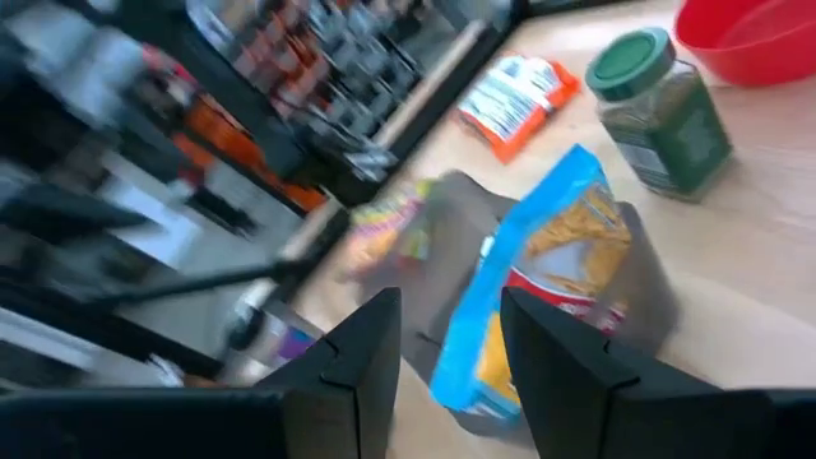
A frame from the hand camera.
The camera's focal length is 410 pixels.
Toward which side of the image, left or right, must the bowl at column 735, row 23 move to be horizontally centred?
left

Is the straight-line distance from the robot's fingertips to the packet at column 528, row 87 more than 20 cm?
yes

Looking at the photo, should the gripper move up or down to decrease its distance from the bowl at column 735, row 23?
up

